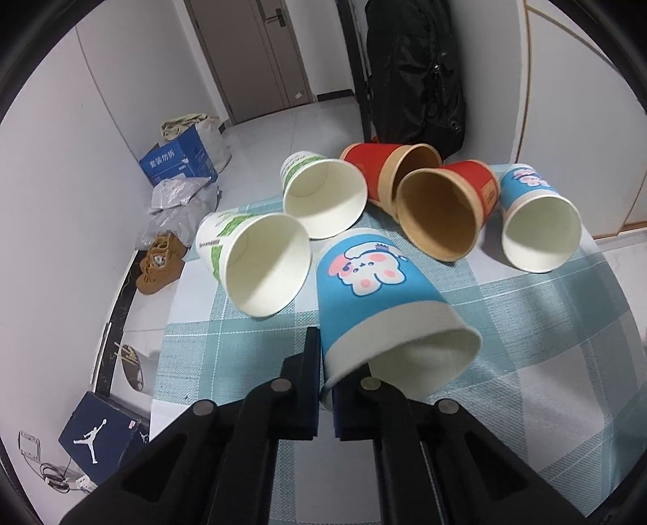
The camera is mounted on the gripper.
Query: How far is the green-and-white cup at (255, 263) from the spot at (305, 184)?
Result: About 74 millimetres
Query: camera distance: the spot at (278, 176) less than the green-and-white cup at (255, 263)?
Result: No
Query: Range to the spot at (191, 145)?
Result: About 1026 millimetres
Query: How far is the spot at (297, 71) from me, looking through this camera?
Result: About 1722 millimetres
